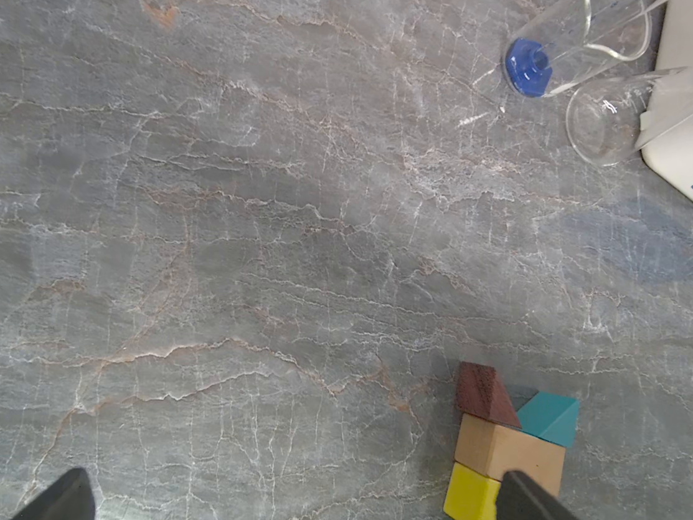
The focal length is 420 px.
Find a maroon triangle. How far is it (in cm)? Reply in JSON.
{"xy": [484, 398], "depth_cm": 25.4}
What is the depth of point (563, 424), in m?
0.266
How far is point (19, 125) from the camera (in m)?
0.201
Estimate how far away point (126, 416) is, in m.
0.207
